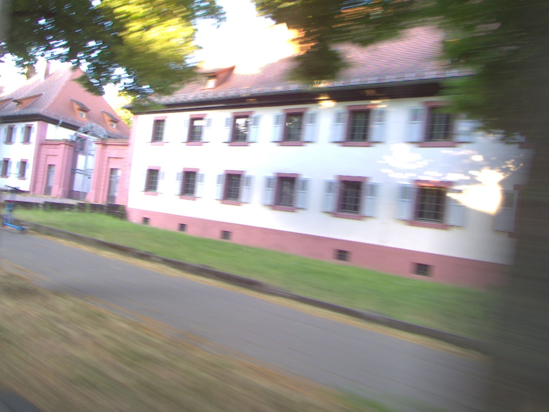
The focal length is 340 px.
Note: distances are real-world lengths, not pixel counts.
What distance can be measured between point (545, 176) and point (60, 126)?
112ft

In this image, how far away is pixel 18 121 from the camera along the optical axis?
28.7 meters

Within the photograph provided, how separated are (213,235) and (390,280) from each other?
10459 mm

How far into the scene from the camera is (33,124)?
2786cm

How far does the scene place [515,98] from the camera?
5.05 feet

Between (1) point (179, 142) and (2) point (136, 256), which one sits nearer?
(2) point (136, 256)

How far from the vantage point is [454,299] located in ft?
25.4

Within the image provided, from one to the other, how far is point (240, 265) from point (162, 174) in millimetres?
13502

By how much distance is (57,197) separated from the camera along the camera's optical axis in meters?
25.2

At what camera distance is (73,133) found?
29647mm

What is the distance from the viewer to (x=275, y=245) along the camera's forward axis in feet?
52.5

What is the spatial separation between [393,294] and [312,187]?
858 centimetres

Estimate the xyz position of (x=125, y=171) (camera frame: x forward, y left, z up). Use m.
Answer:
(22.09, 9.90, 2.21)

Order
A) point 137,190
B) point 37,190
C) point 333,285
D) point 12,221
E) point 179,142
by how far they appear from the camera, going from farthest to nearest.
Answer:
point 37,190 > point 137,190 > point 179,142 > point 12,221 > point 333,285

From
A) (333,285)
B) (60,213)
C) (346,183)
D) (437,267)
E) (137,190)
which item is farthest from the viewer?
(137,190)

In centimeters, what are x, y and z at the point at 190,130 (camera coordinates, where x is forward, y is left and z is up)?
(1943, 486, 418)

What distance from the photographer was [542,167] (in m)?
1.34

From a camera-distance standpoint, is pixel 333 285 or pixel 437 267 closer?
pixel 333 285

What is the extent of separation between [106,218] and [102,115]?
65.8 feet

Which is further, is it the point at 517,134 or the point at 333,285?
the point at 333,285

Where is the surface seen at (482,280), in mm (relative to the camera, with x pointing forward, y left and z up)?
(12151, -7233, -2513)

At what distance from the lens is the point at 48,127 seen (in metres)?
27.8

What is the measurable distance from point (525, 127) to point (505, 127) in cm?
10
